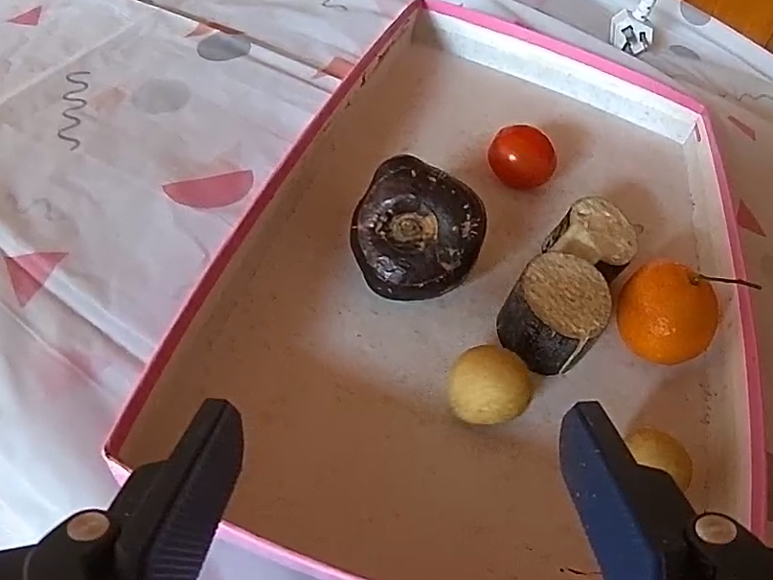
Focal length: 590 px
Width-wise, the small yellow fruit at [487, 382] comes in at 26 mm.
Going straight from the pink-edged tray at [364, 487] to the small yellow fruit at [487, 382] covers 47 mm.
In this image, the depth of the pink-edged tray is roughly 162 mm.
The camera sees the small yellow fruit at [487, 382] at a depth of 168 mm.
